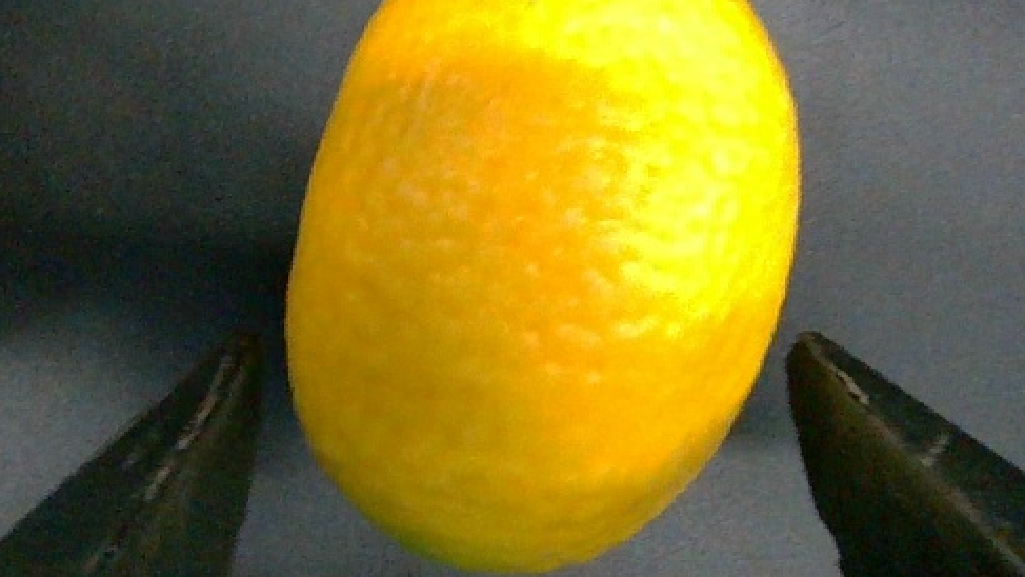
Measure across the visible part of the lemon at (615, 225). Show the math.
Actual size ≈ 4.9 cm
Opposite edges: (318, 151), (790, 269)
Size in pixels = sqrt((790 - 318)^2 + (269 - 151)^2) = 487 px
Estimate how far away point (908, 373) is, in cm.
13.7
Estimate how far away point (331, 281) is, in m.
0.079
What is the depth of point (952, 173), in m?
0.136
